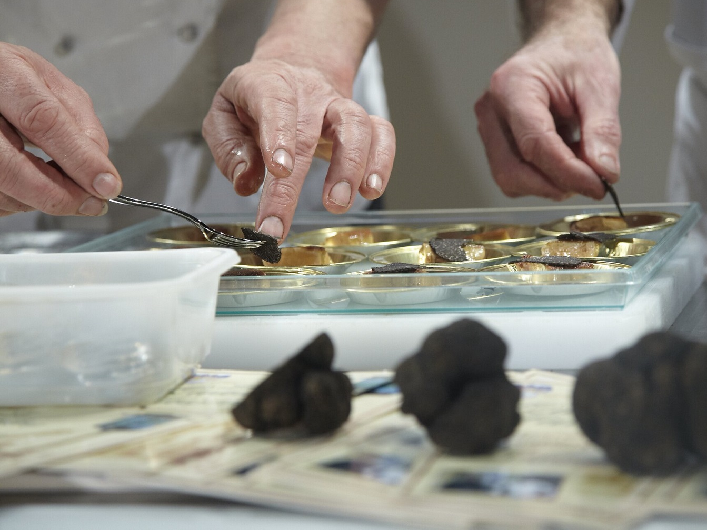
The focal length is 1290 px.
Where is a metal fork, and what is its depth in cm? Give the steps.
Position in the image: (200, 223)
Edge pixels: (119, 195), (257, 247)
Apparent size = sqrt((257 - 119)^2 + (247 - 195)^2) = 147 px
Physical size ≈ 8.9 cm
Distance = focal length * physical size / apparent size = 1290 * 8.9 / 147 = 78.1 cm
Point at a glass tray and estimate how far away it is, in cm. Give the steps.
Position in the image: (434, 282)
Edge pixels: (76, 249), (669, 257)
Apparent size = sqrt((669 - 76)^2 + (257 - 249)^2) = 593 px
Physical size ≈ 31.8 cm
Distance = focal length * physical size / apparent size = 1290 * 31.8 / 593 = 69.2 cm
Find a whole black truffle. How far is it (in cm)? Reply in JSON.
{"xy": [662, 403], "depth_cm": 49.8}
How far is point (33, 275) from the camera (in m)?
0.64
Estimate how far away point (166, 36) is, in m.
1.04
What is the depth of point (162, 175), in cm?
106.8
